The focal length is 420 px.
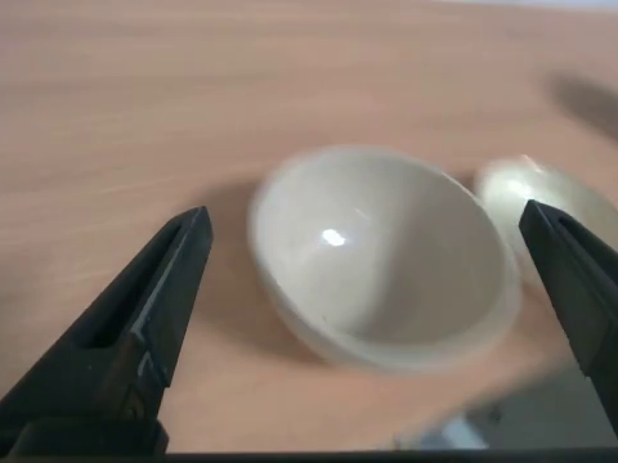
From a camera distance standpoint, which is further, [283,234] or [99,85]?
[99,85]

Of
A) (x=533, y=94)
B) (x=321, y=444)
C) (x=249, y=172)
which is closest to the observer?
(x=321, y=444)

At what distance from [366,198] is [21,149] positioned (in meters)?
0.257

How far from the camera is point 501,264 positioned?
0.765ft

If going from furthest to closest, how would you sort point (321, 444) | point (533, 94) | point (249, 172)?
1. point (533, 94)
2. point (249, 172)
3. point (321, 444)

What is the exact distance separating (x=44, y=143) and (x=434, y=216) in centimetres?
29.5

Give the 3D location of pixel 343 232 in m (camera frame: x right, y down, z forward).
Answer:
(0.024, 0.000, 0.286)

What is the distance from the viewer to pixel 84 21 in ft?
1.595

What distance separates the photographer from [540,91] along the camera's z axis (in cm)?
57.6

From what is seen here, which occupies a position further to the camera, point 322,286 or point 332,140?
point 332,140

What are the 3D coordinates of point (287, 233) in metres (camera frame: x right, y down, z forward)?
(-0.013, 0.001, 0.260)

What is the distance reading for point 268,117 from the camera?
0.407 metres

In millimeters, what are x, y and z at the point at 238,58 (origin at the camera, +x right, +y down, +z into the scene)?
(-79, -198, 486)

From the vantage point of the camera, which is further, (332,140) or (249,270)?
(332,140)

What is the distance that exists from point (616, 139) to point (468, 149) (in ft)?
0.817

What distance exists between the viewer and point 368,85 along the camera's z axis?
494mm

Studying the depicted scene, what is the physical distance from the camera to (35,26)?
460 millimetres

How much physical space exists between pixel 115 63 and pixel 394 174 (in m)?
0.325

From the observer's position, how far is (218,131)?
0.376 meters

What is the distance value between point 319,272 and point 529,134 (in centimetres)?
35.2

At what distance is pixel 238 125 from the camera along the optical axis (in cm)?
39.0

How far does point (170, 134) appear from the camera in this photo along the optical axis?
364mm

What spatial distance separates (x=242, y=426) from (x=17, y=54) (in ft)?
1.366
